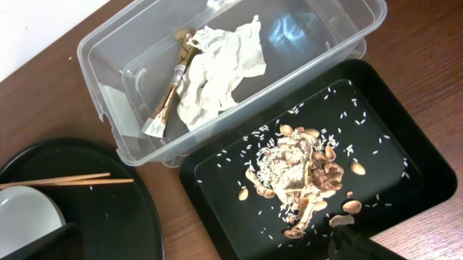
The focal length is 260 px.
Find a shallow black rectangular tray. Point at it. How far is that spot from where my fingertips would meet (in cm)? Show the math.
Where the fingertips would meet: at (204, 238), depth ≈ 9.5 cm
Shallow black rectangular tray: at (265, 258), depth ≈ 34.2 cm
Ahead = object depth − fingertip depth = 34.2 − 9.5 = 24.7 cm
Right of the fingertips ≈ 8.0 cm
Down from the fingertips ≈ 11.7 cm
Total distance = √(ahead² + right² + down²) = √(24.7² + 8.0² + 11.7²) = 28.5 cm
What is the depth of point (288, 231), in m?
0.336
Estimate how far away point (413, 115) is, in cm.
32.0
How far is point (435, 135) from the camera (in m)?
0.312
